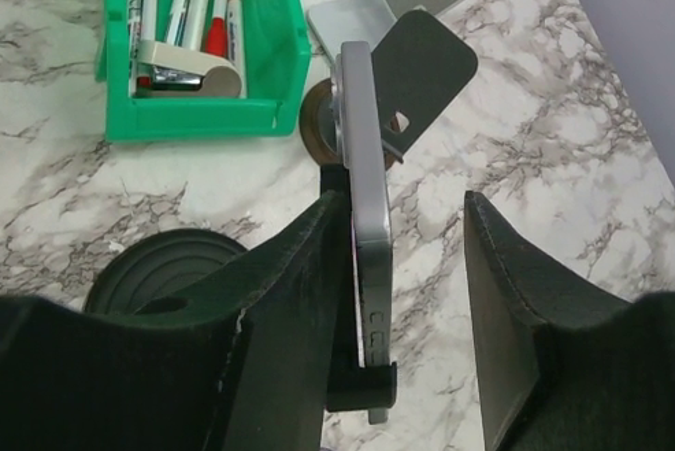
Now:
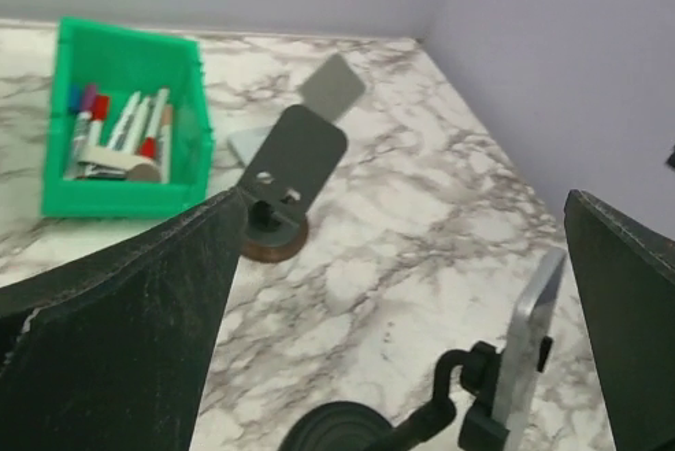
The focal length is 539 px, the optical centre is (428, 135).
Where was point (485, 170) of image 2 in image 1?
[574, 53]
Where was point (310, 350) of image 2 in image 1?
[404, 284]
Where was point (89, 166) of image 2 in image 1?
[154, 69]
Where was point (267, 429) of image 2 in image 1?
hidden
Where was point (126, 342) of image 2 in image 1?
on the gripper
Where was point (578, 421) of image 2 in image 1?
hidden
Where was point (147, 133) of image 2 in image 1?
[213, 11]
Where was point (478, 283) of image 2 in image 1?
[562, 195]
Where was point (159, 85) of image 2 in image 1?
out of view
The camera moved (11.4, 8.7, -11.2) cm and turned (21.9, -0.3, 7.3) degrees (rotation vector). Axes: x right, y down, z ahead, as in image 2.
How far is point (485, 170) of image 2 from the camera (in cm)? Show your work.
Match in image 1: (574, 53)
Lens distortion: small
Corrected for the turn = (574, 53) rotated by (-21.9, 0.3, -7.3) degrees = (580, 243)
Shift in x = 580 - 485 = 95 px
Pixels from centre = 580 - 428 = 152 px
Depth = (focal length * move right - pixels from centre * move ahead) / shift = (539 * 11.4 - 152 * (-11.2)) / 95 = (6144.6 - (-1702.4)) / 95 = 7847 / 95 = 82.6 cm
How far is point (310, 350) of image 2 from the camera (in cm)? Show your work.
Match in image 1: (404, 284)
Lens distortion: small
Corrected for the turn = (404, 284) rotated by (-21.9, 0.3, -7.3) degrees = (440, 548)
Shift in y = 548 - 350 = 198 px
Pixels from centre = 548 - 135 = 413 px
Depth = (focal length * move down - pixels from centre * move ahead) / shift = (539 * 8.7 - 413 * (-11.2)) / 198 = (4689.3 - (-4625.6)) / 198 = 9314.9 / 198 = 47.0 cm
